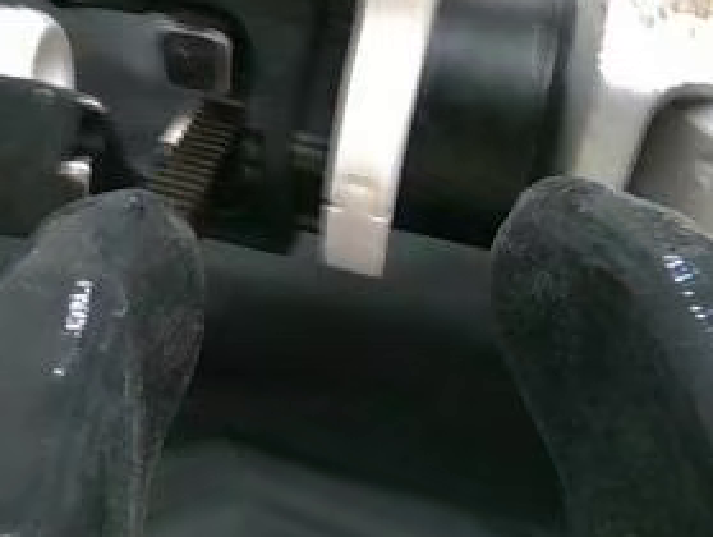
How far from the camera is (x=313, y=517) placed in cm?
19.5

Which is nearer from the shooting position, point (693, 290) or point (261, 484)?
point (693, 290)

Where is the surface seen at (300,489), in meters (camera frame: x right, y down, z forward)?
(-0.011, 0.041, 0.199)

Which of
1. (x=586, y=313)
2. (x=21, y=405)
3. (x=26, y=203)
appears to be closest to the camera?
(x=21, y=405)

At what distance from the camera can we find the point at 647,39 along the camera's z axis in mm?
156

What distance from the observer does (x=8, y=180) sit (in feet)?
0.493

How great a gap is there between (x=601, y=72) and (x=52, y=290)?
0.101 m

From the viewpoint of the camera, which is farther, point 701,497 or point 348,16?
point 348,16

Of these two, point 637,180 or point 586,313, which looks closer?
point 586,313

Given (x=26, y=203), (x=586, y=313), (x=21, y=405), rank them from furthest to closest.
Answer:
(x=26, y=203)
(x=586, y=313)
(x=21, y=405)

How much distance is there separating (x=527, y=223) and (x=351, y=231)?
0.072 metres

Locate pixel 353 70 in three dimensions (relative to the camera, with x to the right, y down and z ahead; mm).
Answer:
(0, -29, 151)

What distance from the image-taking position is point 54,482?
0.058m

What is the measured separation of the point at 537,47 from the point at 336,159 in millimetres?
35

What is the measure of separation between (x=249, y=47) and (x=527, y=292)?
8.0 centimetres

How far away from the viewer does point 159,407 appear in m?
0.084

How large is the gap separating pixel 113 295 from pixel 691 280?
0.132 feet

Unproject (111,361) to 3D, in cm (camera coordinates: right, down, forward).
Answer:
(-1.6, 0.6, 6.7)

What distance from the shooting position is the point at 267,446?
0.672 ft

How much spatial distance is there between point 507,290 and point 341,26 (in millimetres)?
70

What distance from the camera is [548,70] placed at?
159 millimetres

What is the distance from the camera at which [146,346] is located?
0.077 metres

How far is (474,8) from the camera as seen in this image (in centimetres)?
16.0
